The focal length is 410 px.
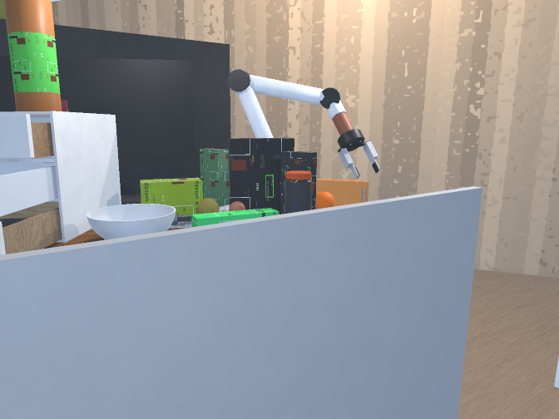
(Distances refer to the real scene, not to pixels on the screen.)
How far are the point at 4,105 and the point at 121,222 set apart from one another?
0.704m

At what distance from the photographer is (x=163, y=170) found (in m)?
1.295

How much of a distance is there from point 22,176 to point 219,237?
1.437 feet

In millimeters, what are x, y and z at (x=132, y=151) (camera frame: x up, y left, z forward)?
(181, 459, 1260)

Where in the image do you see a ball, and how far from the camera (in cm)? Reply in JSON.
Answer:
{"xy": [207, 206], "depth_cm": 103.5}

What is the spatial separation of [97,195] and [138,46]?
681 millimetres

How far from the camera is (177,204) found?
3.625 feet

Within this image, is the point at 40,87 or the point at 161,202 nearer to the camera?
the point at 40,87

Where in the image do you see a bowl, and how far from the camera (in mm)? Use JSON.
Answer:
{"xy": [131, 214], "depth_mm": 936}

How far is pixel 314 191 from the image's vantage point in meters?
1.082

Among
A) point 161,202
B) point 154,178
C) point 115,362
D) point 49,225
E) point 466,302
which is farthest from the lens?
point 154,178

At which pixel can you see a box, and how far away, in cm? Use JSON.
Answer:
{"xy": [173, 194], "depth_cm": 109.6}

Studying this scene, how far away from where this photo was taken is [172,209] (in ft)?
2.957

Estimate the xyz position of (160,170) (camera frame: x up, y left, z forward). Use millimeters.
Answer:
(124, 379, 1293)

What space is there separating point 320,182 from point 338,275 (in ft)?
6.330

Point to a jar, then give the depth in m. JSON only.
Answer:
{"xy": [298, 191], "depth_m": 0.913}

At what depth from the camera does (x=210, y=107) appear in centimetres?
160.7

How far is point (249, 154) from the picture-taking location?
1106mm

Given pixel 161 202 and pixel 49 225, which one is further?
pixel 161 202

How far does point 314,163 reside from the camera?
1.063 meters

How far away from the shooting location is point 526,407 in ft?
5.998
